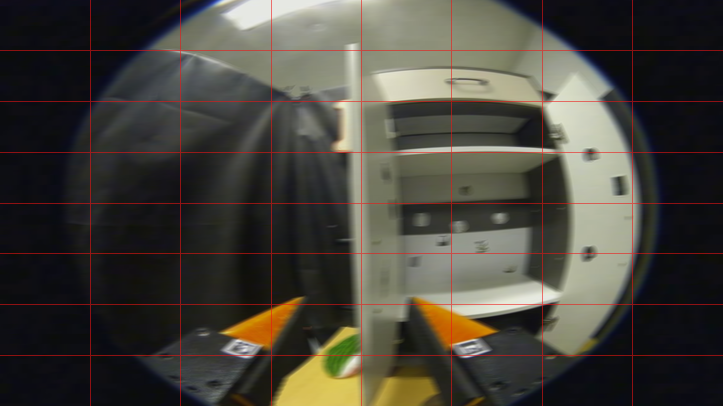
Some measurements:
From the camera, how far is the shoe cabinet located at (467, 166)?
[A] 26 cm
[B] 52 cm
[B] 52 cm
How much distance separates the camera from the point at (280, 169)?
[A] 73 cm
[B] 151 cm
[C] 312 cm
[A] 73 cm
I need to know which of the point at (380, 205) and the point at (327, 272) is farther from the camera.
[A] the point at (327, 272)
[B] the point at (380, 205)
[A] the point at (327, 272)
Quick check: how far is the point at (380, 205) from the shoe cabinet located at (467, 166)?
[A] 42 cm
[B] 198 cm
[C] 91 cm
[A] 42 cm
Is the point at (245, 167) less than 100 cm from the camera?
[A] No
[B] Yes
[B] Yes
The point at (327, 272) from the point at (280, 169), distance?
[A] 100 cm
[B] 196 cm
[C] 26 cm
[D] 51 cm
[D] 51 cm
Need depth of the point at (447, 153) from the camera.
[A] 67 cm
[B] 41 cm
[B] 41 cm
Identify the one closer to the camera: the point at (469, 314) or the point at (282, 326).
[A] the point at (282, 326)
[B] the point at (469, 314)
[A] the point at (282, 326)
